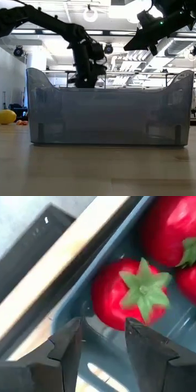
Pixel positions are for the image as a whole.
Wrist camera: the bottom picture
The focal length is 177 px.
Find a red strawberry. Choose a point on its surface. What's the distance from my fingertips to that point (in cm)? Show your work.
Where the fingertips would meet: at (105, 326), depth ≈ 11.0 cm
Red strawberry: at (132, 299), depth ≈ 13.9 cm
Forward = object depth − fingertip depth = 13.9 − 11.0 = 2.9 cm
Right of the fingertips ≈ 2.4 cm
Down from the fingertips ≈ -1.6 cm
Distance = √(forward² + right² + down²) = √(2.9² + 2.4² + (-1.6)²) = 4.1 cm
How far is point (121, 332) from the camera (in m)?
0.205
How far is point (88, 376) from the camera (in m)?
0.135
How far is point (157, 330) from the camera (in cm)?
20.8
